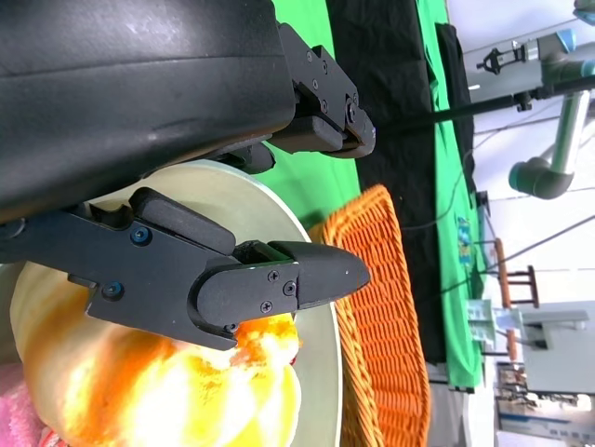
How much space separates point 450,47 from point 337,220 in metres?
0.912

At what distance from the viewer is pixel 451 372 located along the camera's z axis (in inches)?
34.52

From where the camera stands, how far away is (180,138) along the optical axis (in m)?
0.069

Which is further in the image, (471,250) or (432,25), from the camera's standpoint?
(471,250)

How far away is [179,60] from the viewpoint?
0.220 ft

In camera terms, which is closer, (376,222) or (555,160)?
(376,222)

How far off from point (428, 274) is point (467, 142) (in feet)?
1.556

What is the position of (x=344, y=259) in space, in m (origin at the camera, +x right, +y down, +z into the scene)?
(0.013, 0.012, 0.122)

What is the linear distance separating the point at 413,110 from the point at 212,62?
2.555 feet

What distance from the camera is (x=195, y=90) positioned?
0.070m

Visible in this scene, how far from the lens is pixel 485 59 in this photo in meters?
1.202

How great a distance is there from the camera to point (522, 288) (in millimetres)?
1036

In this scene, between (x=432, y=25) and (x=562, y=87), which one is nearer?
(x=562, y=87)

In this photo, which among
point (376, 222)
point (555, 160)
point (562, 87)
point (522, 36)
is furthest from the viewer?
point (522, 36)

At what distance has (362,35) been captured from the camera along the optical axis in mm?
788

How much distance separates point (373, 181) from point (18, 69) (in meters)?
0.824

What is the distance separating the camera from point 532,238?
1768 millimetres

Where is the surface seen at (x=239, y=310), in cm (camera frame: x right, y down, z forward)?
(-1.7, 2.3, 9.9)

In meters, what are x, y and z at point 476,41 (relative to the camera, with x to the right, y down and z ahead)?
(0.752, -0.794, 1.576)

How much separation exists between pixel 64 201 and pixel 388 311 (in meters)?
0.404

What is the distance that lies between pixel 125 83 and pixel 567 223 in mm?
2063

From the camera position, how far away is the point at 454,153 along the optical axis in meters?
0.881

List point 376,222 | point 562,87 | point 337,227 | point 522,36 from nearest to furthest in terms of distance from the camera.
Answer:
point 337,227, point 376,222, point 562,87, point 522,36
